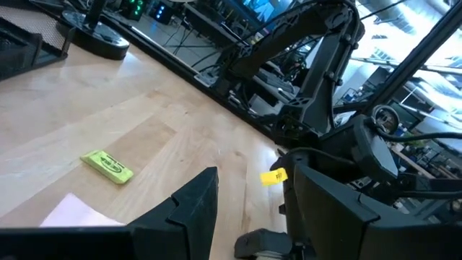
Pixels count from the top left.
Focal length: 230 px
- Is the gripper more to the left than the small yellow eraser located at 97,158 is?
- no
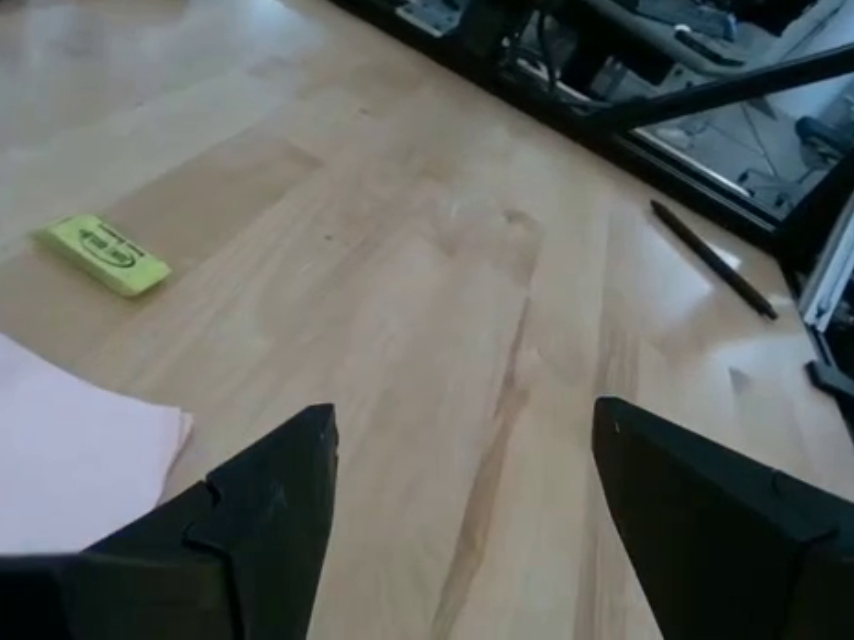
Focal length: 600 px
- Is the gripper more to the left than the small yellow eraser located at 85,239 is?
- no
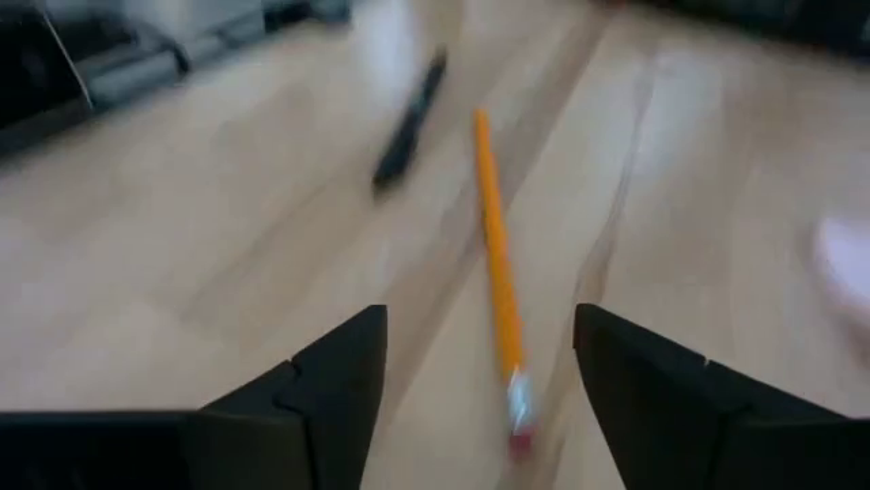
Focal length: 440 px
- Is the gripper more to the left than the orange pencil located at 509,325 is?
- yes
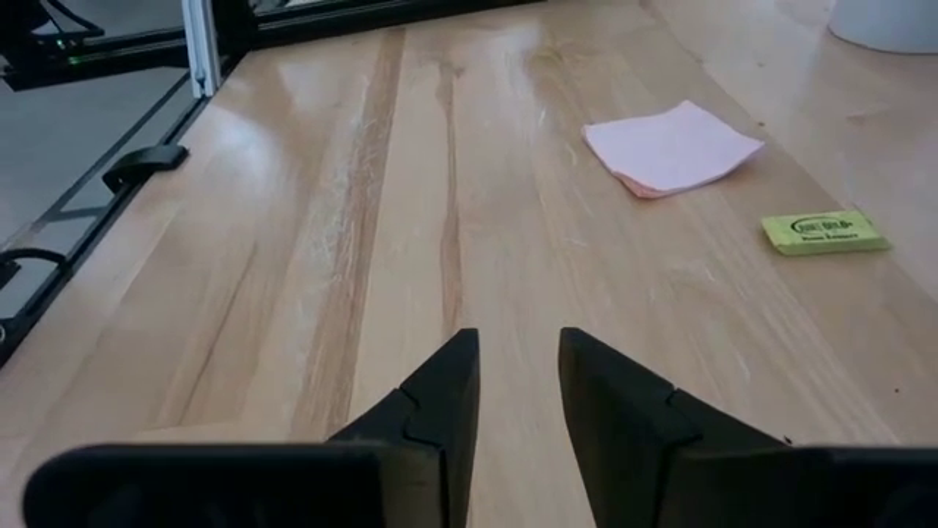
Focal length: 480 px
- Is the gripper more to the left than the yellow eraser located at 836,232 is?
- yes
